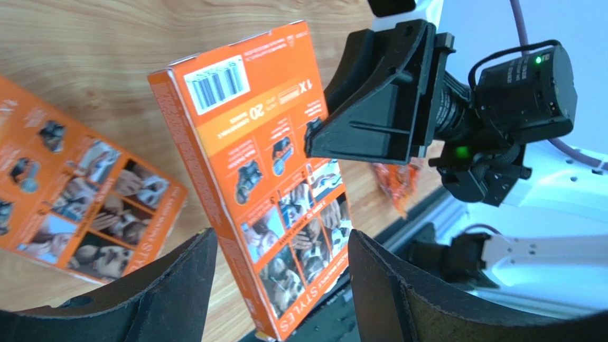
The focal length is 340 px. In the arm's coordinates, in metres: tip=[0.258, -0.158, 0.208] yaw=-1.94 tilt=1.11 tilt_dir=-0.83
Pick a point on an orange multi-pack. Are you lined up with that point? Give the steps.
Orange multi-pack: pixel (240, 93)
Spot straight below the gripper: (230, 232)
Error right in the picture ≈ -0.005 m, after correcting for the viewing angle (in raw pixels, the point is right of the landing spot)
Error up in the picture ≈ 0.070 m
Picture right, in the arm's axes = (cos(yaw), sin(yaw)) = (cos(-1.94), sin(-1.94)) = (-0.361, -0.933)
Picture up, in the arm's axes = (-sin(yaw), cos(yaw)) = (0.933, -0.361)
Move = error right * picture right + error up * picture up = -0.005 * (-0.361, -0.933) + 0.070 * (0.933, -0.361) = (0.067, -0.021) m
Goal = tip + move = (0.258, -0.158) + (0.067, -0.021) = (0.325, -0.179) m
Distance to move = sqrt(0.067^2 + (-0.021)^2) = 0.070 m
Lined up (within 0.02 m)? 0.070 >= 0.02, so no
